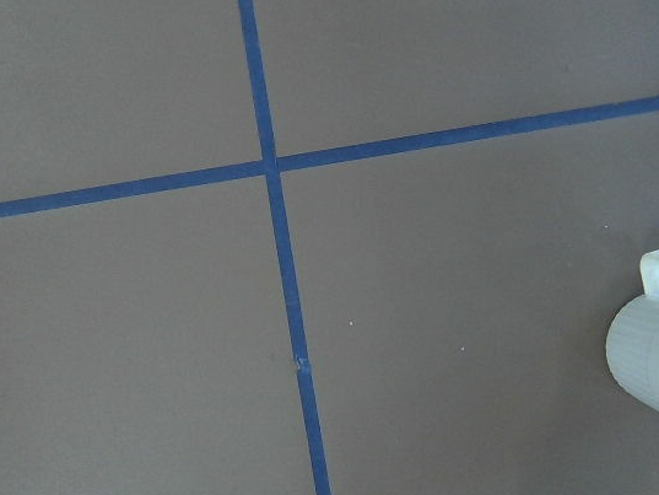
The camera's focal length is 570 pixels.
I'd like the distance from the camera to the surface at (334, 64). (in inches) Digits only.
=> 15.1
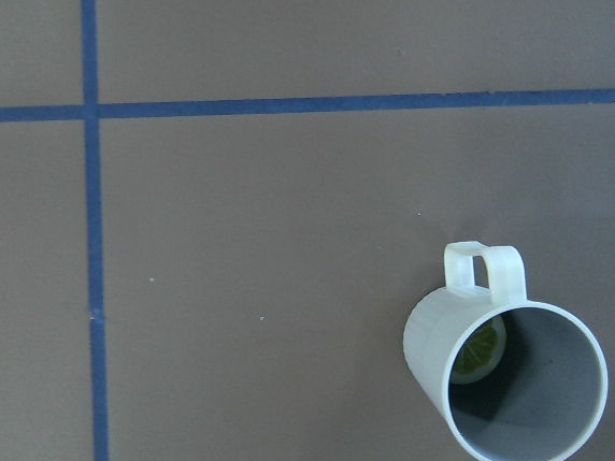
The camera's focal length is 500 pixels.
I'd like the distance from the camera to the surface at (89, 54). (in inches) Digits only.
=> 13.0
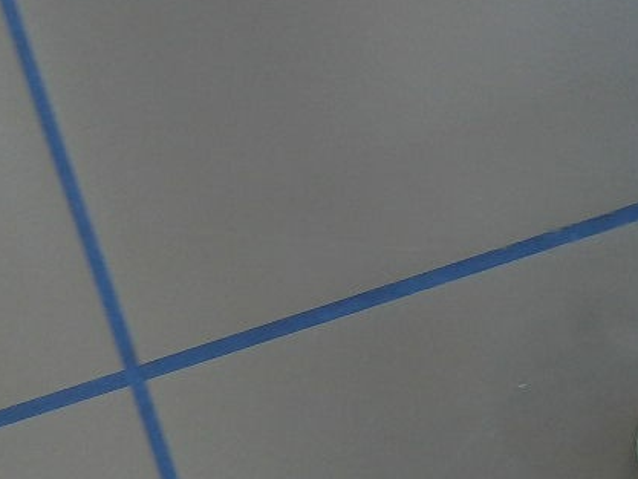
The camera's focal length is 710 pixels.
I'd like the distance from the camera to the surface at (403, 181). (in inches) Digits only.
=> 17.1
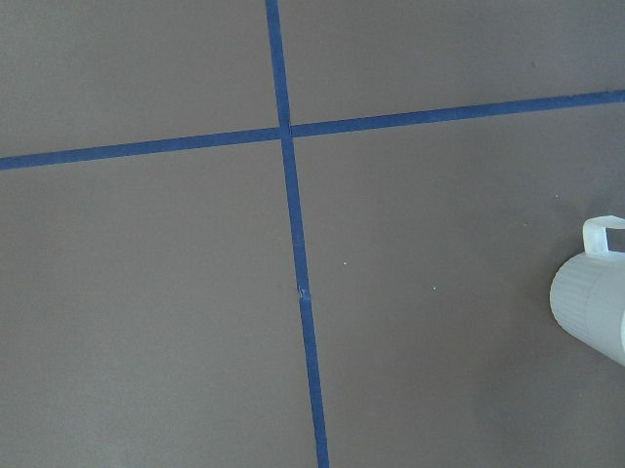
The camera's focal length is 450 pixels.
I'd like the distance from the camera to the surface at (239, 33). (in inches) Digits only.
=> 14.4
